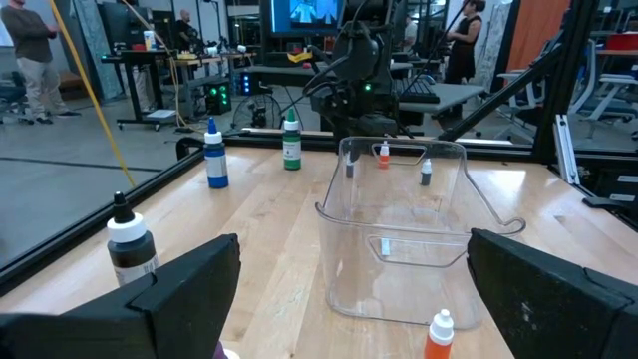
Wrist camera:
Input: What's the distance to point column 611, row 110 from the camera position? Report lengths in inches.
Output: I'd estimate 115.7in.
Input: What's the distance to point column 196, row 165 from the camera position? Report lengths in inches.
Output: I'd estimate 25.5in.
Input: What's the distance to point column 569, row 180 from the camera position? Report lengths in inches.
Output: I'd estimate 22.6in.
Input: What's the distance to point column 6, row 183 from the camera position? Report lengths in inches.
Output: I'd estimate 96.1in.
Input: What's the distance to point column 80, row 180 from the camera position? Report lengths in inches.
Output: I'd estimate 98.8in.
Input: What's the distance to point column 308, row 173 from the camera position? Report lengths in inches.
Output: I'd estimate 24.1in.
